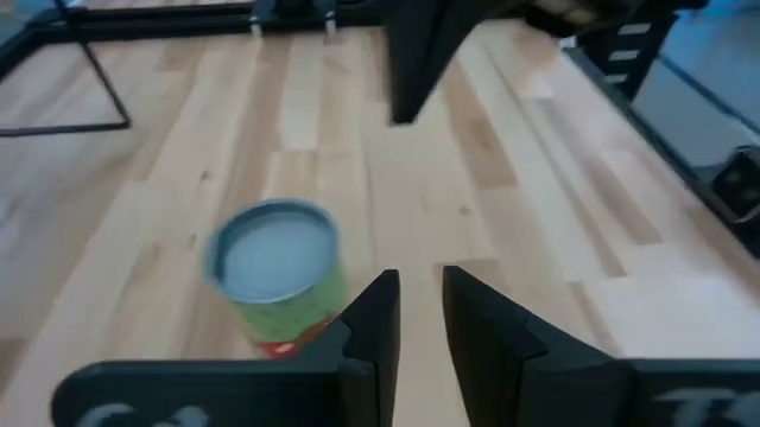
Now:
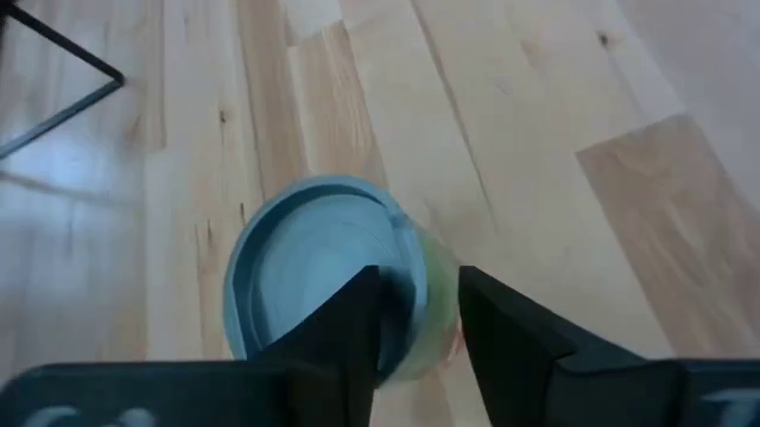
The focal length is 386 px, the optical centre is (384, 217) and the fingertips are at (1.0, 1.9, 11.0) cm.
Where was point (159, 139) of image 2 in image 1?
[143, 173]
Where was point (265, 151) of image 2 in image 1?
[229, 207]
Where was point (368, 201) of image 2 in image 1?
[321, 224]
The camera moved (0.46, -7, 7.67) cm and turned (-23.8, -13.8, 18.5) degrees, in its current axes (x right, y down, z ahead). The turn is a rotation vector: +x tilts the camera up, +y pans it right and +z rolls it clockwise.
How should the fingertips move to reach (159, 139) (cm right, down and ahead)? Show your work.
In image 1: (143, 173)
Lens distortion: small
With the camera's turn undone = (143, 173) rotated by (23.8, 13.8, -18.5) degrees = (214, 79)
Parallax in y = 79 - 139 = -60 px
Pixels from centre = 79 - 217 = -138 px
Depth = (focal length * move down - pixels from centre * move ahead) / parallax = (386 * (-7) - (-138) * 7.67) / (-60) = (-2702 - (-1058.46)) / (-60) = -1643.54 / (-60) = 27.4 cm
Right of the camera = (x - centre x) * depth / focal length = (159 - 384) * 27.4 / 386 = -16.0 cm
Down from the camera = (y - centre y) * depth / focal length = (139 - 217) * 27.4 / 386 = -5.5 cm
From the fingertips = (right, down, depth) - fingertips = (-16.0, -5.5, 27.4) - (1.0, 1.9, 11.0) = (-17.0, -7.4, 16.4) cm
Is that point where the fingertips would close? no
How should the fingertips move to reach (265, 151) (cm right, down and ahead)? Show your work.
In image 1: (229, 207)
Lens distortion: small
With the camera's turn undone = (229, 207) rotated by (23.8, 13.8, -18.5) degrees = (300, 81)
Parallax in y = 81 - 151 = -70 px
Pixels from centre = 81 - 217 = -136 px
Depth = (focal length * move down - pixels from centre * move ahead) / parallax = (386 * (-7) - (-136) * 7.67) / (-70) = (-2702 - (-1043.12)) / (-70) = -1658.88 / (-70) = 23.7 cm
Right of the camera = (x - centre x) * depth / focal length = (265 - 384) * 23.7 / 386 = -7.3 cm
Down from the camera = (y - centre y) * depth / focal length = (151 - 217) * 23.7 / 386 = -4.1 cm
From the fingertips = (right, down, depth) - fingertips = (-7.3, -4.1, 23.7) - (1.0, 1.9, 11.0) = (-8.3, -6.0, 12.7) cm
Is that point where the fingertips would close? no
